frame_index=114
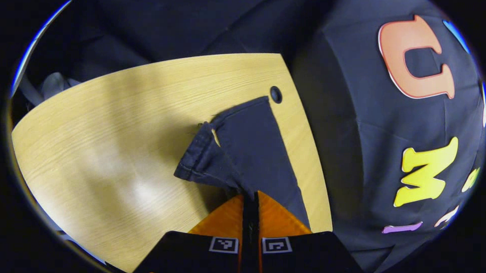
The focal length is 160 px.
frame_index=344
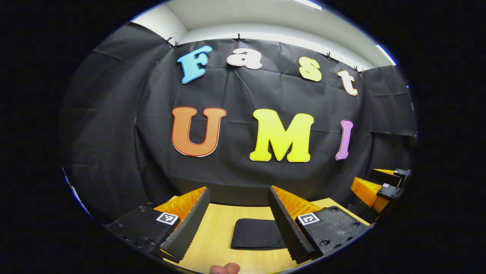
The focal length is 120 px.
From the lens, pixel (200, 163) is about 55.8 cm away.
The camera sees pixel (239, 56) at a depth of 56.2 cm.
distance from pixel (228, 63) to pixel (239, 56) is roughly 9.5 cm
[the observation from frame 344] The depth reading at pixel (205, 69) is 57.8 cm.
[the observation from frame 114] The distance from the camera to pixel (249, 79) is 35.7 cm.
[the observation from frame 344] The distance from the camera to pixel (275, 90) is 56.4 cm.
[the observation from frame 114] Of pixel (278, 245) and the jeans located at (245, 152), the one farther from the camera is the jeans located at (245, 152).
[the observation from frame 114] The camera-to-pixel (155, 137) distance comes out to 20.8 cm.
